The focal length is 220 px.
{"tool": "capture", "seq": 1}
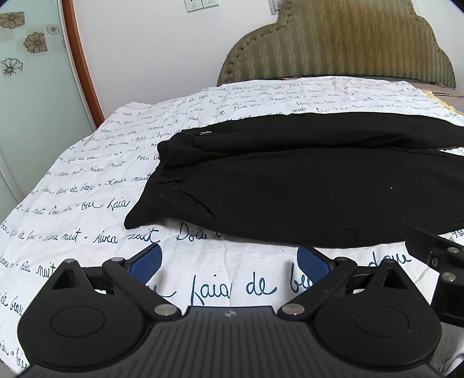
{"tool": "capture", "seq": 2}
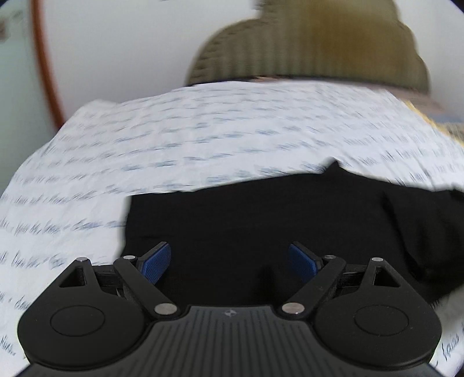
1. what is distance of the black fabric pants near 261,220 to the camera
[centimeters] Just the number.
24.1
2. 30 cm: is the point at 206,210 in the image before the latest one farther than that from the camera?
nope
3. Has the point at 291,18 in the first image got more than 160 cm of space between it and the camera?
nope
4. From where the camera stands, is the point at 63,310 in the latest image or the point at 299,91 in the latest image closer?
point at 63,310 in the latest image
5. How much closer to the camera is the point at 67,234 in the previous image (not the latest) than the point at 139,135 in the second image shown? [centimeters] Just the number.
20.1
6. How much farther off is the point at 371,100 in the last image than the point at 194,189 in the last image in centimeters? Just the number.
32.8
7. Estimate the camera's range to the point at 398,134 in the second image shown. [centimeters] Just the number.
42.6
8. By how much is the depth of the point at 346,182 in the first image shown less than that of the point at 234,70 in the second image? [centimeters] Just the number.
72.3
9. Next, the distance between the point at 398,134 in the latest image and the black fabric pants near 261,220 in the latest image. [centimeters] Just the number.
48.2
